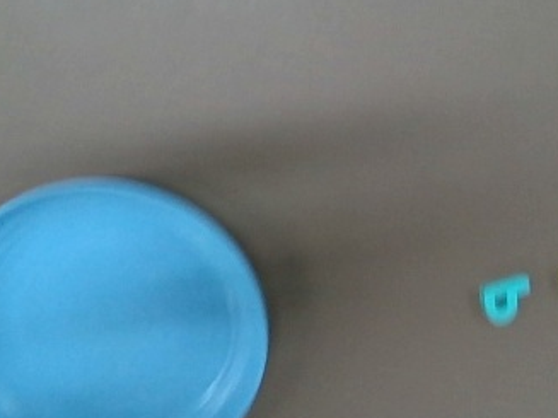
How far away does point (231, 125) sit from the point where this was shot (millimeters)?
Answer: Approx. 393 mm
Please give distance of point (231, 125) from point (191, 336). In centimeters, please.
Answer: Approx. 13.4 cm
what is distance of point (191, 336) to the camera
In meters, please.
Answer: Approx. 0.414 m
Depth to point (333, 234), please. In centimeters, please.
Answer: Approx. 41.5 cm
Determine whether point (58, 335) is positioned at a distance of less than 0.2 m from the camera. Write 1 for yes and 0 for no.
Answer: 0
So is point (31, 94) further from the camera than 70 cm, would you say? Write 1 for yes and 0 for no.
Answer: 0
